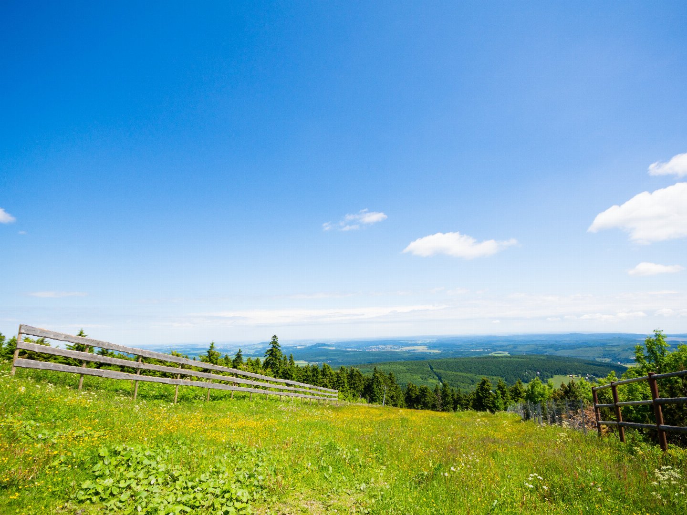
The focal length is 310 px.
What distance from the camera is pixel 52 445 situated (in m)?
5.66

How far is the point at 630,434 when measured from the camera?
31.8 ft

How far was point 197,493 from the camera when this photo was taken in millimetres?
5066

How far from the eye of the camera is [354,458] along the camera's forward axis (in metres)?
7.75

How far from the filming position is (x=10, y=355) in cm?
1330

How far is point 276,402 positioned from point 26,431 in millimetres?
14448

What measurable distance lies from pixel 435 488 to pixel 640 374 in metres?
38.0

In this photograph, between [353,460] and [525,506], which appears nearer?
[525,506]

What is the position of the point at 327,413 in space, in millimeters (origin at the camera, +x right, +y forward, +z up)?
(-920, 17562, -8991)

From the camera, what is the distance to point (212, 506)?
16.1 feet

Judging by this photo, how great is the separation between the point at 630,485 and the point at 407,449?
5.08 metres

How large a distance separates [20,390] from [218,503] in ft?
23.4

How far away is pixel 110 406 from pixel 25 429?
3.48 metres

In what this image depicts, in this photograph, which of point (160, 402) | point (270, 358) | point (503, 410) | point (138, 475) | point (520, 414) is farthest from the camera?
point (503, 410)

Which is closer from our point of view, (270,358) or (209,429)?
(209,429)

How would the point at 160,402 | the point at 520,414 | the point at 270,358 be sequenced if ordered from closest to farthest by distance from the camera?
1. the point at 160,402
2. the point at 520,414
3. the point at 270,358

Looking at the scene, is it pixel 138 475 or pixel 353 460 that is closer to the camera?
pixel 138 475

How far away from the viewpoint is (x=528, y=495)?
5.91m

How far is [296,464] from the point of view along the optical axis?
696 centimetres

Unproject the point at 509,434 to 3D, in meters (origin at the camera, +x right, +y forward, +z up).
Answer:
(7.20, 13.25, -7.69)

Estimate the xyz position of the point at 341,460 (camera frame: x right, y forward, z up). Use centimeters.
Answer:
(-5, 755, -504)

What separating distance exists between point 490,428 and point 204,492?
50.5 ft

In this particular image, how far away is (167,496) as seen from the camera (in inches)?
194
